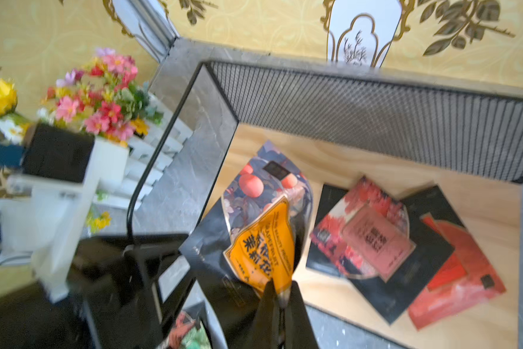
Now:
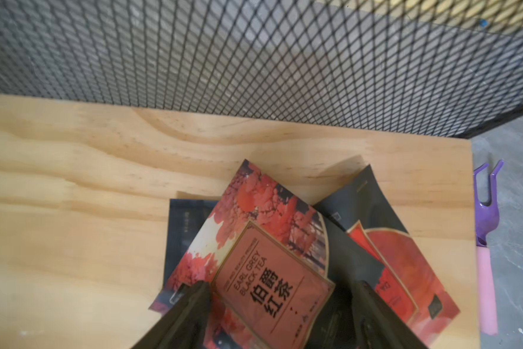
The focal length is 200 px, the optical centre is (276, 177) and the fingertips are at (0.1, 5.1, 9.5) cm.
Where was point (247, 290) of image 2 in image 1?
[362, 236]
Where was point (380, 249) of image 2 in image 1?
[444, 233]
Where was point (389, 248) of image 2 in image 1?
[452, 234]
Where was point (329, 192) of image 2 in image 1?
[409, 194]
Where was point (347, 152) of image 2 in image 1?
[425, 177]
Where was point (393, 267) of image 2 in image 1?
[453, 245]
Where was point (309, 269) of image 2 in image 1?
[398, 233]
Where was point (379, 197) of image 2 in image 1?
[446, 205]
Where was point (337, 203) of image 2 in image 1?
[414, 201]
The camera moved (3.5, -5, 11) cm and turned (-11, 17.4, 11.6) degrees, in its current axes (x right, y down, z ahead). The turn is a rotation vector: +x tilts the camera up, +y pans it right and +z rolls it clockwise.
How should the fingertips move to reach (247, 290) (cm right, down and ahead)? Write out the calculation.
Match in image 1: (362, 236)
Lens distortion: small
Corrected for the turn = (362, 236) rotated by (11, -17.4, -11.6) degrees = (300, 182)
Parallax in y = 182 - 290 = -108 px
Pixels from centre = 182 - 177 = 5 px
Depth = (focal length * move down - pixels from centre * move ahead) / parallax = (200 * (-5) - 5 * 11) / (-108) = (-1000 - 55) / (-108) = -1055 / (-108) = 9.8 cm
Right of the camera ~ -1.5 cm
Down from the camera ~ 5.2 cm
Offset = (right, down, depth) - fingertips = (-1.5, 5.2, 9.8) - (0.1, 5.1, 9.5) = (-1.6, 0.1, 0.3) cm
Between the fingers? yes
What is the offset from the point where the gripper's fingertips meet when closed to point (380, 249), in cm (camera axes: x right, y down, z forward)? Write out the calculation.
Match in image 1: (444, 233)
Lens distortion: small
Corrected for the turn = (444, 233) rotated by (11, -17.4, -11.6) degrees = (360, 165)
Parallax in y = 165 - 249 = -84 px
Pixels from centre = 165 - 177 = -12 px
Depth = (focal length * move down - pixels from centre * move ahead) / parallax = (200 * (-5) - (-12) * 11) / (-84) = (-1000 - (-132)) / (-84) = -868 / (-84) = 10.3 cm
Right of the camera ~ 5.3 cm
Down from the camera ~ 3.4 cm
Offset = (right, down, depth) - fingertips = (5.3, 3.4, 10.3) - (0.1, 5.1, 9.5) = (5.2, -1.7, 0.8) cm
Between the fingers? no
